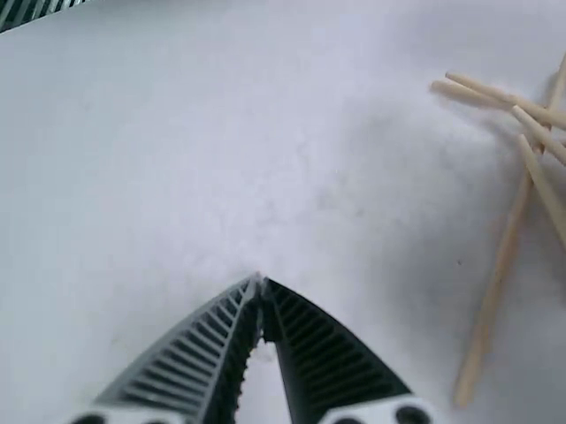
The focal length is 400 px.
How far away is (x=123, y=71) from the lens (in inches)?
13.42

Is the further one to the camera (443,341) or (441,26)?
(441,26)

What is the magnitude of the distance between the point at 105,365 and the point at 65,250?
91 millimetres

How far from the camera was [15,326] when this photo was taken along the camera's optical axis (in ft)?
0.841

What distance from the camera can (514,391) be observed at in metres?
0.161

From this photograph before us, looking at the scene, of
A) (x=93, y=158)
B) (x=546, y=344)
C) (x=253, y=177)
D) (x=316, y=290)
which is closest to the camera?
(x=546, y=344)

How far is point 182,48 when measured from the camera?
330mm

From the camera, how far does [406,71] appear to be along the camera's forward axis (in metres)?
0.249

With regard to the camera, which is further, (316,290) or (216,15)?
(216,15)

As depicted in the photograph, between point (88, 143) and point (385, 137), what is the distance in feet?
0.741

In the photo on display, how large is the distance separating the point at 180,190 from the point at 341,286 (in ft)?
0.414

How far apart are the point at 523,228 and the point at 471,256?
0.027 m

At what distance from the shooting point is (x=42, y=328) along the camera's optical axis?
0.249 meters

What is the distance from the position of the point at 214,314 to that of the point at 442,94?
0.628 feet

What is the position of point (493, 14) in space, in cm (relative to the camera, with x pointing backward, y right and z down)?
(-24.8, 13.0, -12.3)

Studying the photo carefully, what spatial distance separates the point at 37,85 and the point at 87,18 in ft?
0.279

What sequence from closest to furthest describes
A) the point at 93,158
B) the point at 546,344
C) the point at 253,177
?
the point at 546,344
the point at 253,177
the point at 93,158

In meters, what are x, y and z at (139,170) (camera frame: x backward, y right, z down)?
(-0.283, -0.103, -0.031)

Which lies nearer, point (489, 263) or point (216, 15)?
point (489, 263)

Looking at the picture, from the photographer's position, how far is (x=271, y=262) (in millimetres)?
220

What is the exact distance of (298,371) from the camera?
0.095 metres

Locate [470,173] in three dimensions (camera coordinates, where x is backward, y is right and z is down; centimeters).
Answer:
(-20.7, 9.6, -2.1)

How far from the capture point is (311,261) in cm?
21.3
